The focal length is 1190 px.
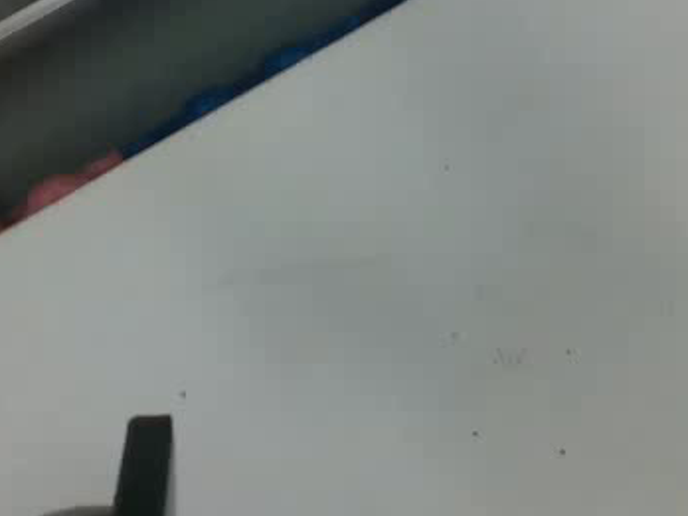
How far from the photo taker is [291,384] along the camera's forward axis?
14.90 inches

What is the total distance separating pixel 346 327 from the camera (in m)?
0.386

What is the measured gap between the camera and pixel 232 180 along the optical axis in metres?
0.405

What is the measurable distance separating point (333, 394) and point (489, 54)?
13.5 centimetres

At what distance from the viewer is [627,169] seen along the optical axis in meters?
0.409

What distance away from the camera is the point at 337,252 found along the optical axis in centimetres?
39.6

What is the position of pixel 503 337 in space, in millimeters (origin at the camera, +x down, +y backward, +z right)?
(25, -386, 50)

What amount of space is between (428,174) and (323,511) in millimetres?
118

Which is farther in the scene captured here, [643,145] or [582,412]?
[643,145]

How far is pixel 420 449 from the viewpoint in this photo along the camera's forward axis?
372 millimetres

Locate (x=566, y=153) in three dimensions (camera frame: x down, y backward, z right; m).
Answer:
(-0.035, -0.411, 0.074)

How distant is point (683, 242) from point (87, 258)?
19.4 centimetres

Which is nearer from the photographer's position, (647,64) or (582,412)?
(582,412)

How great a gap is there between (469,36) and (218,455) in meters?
0.173

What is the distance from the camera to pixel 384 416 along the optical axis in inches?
14.78

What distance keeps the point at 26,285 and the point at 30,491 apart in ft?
0.225

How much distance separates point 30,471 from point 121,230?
8.5 cm

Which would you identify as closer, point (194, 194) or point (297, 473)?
point (297, 473)

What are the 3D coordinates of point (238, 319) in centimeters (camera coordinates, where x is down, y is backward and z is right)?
(2.0, -38.6, -3.4)

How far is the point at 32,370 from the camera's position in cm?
37.8

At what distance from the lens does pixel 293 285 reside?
39.1 cm
